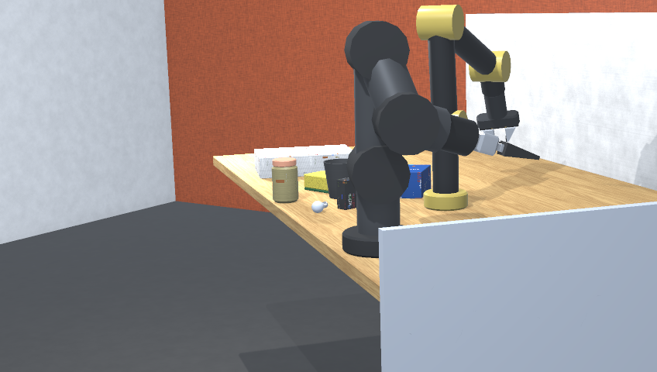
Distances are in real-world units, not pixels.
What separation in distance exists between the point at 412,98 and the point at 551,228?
31.3cm

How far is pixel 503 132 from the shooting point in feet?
10.016

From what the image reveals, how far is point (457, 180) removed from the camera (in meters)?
2.171

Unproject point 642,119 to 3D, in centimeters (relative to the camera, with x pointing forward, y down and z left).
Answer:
(233.9, -15.7, -74.6)

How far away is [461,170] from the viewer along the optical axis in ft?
8.740

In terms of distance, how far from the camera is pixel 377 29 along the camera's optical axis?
170.3cm

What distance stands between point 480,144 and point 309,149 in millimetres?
1082

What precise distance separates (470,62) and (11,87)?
3.517m

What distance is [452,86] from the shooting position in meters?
2.119

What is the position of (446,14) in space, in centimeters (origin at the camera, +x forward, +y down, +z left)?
(206.0, -35.9, -24.7)

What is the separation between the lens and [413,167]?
2.361m

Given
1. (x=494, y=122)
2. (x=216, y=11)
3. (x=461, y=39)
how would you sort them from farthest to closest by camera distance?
(x=216, y=11), (x=494, y=122), (x=461, y=39)

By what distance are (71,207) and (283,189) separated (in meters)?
3.538

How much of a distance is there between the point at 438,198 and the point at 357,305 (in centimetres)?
183.4

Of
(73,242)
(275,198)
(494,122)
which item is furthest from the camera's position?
(73,242)

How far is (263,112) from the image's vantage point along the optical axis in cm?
569.2

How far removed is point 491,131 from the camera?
8.163ft

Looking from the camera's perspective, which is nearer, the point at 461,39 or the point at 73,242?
the point at 461,39

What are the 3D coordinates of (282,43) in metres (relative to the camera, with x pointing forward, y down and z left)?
(5.528, -0.802, 0.259)

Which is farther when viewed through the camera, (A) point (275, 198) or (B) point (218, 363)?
(B) point (218, 363)

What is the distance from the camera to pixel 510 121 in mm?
2456

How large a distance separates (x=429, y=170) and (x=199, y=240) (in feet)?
9.559
